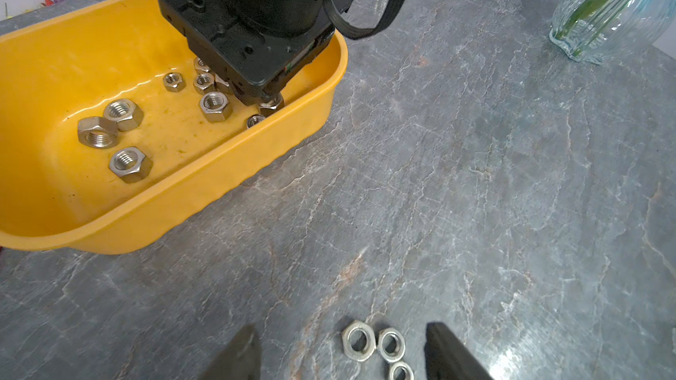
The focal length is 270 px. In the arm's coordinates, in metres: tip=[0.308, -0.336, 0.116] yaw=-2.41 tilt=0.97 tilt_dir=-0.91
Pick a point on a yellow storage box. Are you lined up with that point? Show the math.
Yellow storage box: pixel (59, 33)
Going straight down, the gripper lands at: (324, 339)
Gap right in the image ~ -0.203 m
Gap up in the image ~ 0.186 m
Image right, in the arm's axes = (cos(yaw), sin(yaw)) = (cos(-2.41), sin(-2.41)) = (-0.744, -0.668)
Image up, in the arm's axes = (-sin(yaw), cos(yaw)) = (0.668, -0.744)
Move = gap right * image right + gap up * image up = -0.203 * (-0.744, -0.668) + 0.186 * (0.668, -0.744) = (0.275, -0.003) m
Target = tip + move = (0.308, -0.336) + (0.275, -0.003) = (0.583, -0.339) m
Distance to move = sqrt(0.275**2 + (-0.003)**2) = 0.275 m
Lined up (within 0.02 m)? 0.275 >= 0.02, so no
